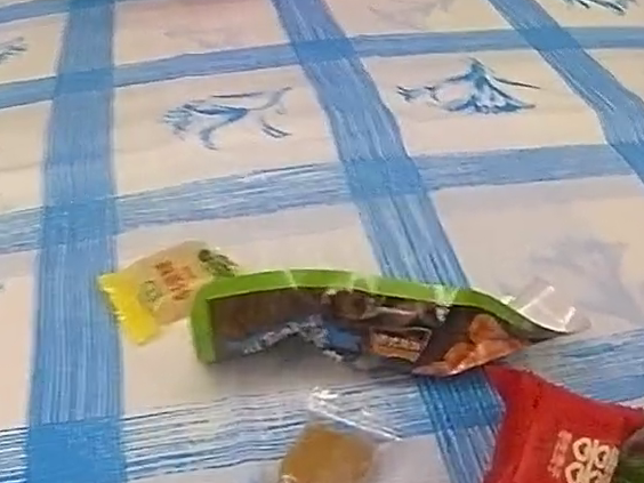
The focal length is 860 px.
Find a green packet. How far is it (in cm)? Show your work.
Location: (354, 316)
Opposite edges: (191, 311), (559, 333)
Size in the image = sqrt((559 - 191)**2 + (333 - 311)**2) = 369 px
Actual size ~ 10.4 cm
Distance = focal length * actual size / size in the image = 860 * 10.4 / 369 = 24.2 cm
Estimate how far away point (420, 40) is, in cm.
41.0
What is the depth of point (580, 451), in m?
0.206
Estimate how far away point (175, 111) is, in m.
0.356
